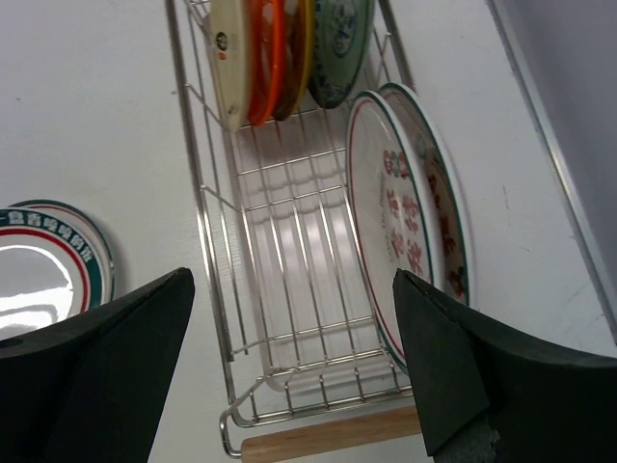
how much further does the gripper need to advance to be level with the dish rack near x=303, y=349 around 73 mm
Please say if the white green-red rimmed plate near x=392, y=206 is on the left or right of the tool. right
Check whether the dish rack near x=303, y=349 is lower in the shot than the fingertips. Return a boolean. true
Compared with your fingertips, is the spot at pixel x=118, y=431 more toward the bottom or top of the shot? bottom
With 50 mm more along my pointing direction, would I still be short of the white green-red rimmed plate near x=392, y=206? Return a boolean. true
